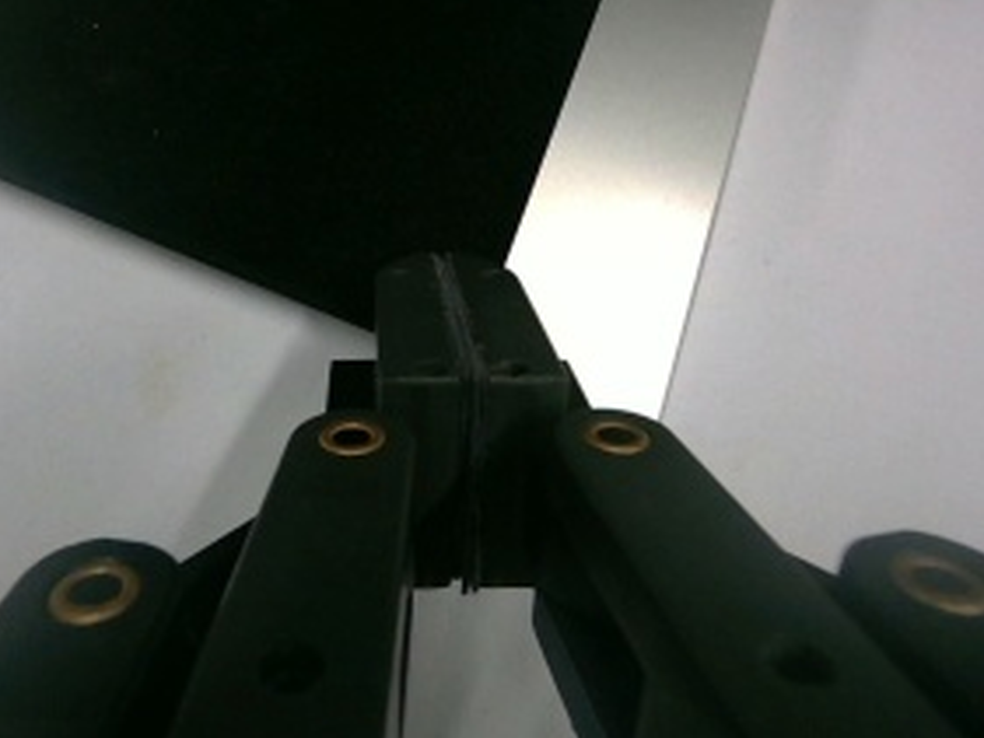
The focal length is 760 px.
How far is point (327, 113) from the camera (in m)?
0.12
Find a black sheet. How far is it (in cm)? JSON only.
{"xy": [274, 99], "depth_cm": 12.1}
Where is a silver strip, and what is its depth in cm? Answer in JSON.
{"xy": [611, 239], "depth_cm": 12.4}
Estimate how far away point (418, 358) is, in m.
0.08
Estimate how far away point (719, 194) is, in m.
0.13
